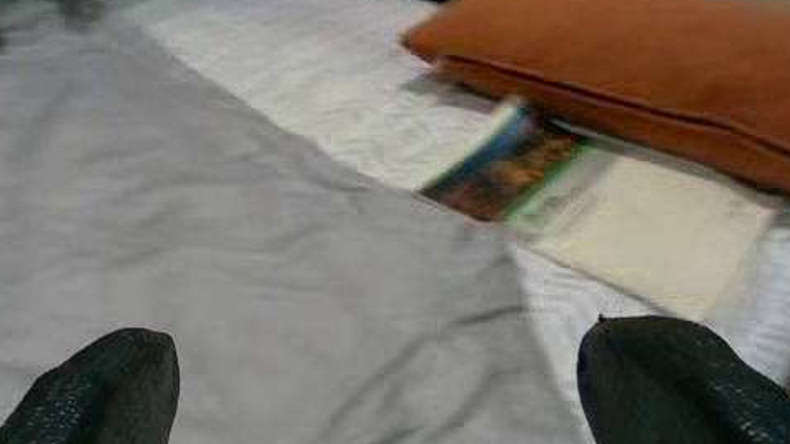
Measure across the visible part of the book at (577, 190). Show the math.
True size ≈ 27.1 cm
Opposite edges: (476, 143), (749, 269)
Size in pixels = √((749 − 476)² + (269 − 143)²) = 301 px
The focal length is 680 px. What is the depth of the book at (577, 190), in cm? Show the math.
Distance from the camera = focal length × true size ÷ size in pixels = 680 × 27.1 ÷ 301 = 61.2 cm
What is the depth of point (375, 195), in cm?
59.9
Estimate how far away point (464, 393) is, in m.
0.389
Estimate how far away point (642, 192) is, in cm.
61.4
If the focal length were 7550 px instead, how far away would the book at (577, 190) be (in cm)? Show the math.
Distance from the camera = focal length × true size ÷ size in pixels = 7550 × 27.1 ÷ 301 = 679.8 cm
